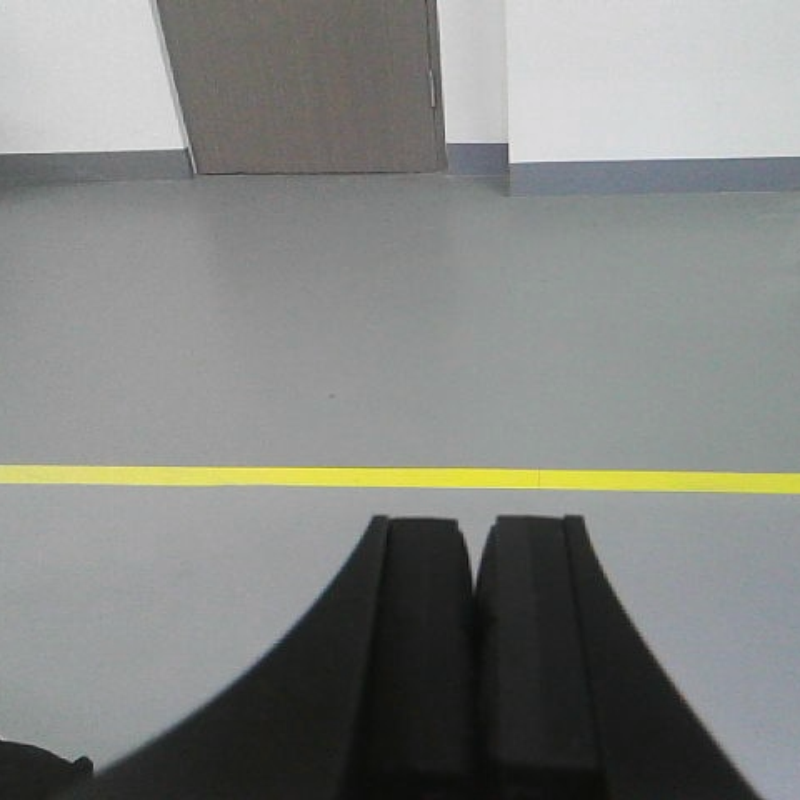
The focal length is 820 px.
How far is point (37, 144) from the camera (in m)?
3.072
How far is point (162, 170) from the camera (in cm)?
307.1
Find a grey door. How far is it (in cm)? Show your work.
Location: (300, 84)
Endpoints: (175, 87), (440, 87)
Span in the image = 440 - 175 = 265 px
True span ≈ 93.3 cm
Distance from the camera = focal length × true span / span in the image = 820 × 93.3 / 265 = 288.7 cm
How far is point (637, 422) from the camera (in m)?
1.642
